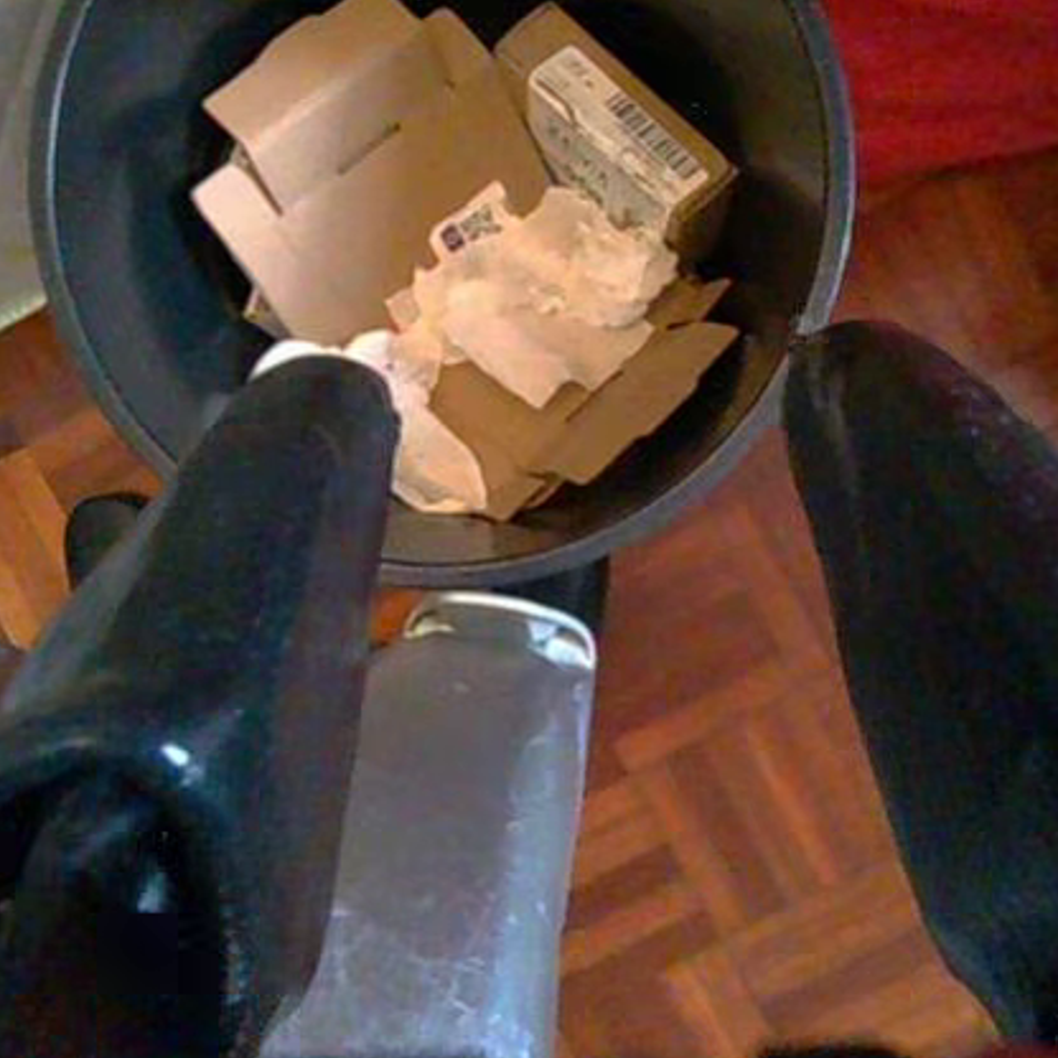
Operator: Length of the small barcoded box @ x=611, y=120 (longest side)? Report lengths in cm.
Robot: Roughly 13.3 centimeters.
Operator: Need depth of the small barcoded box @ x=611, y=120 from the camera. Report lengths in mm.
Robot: The small barcoded box @ x=611, y=120 sits about 472 millimeters away.
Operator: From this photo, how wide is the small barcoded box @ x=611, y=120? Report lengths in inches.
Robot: I'd say 2.3 inches.
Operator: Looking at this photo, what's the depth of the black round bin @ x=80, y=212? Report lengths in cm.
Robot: Estimated at 39.1 centimeters.
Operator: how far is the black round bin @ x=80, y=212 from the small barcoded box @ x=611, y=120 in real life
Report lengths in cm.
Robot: The distance is about 22.8 centimeters.
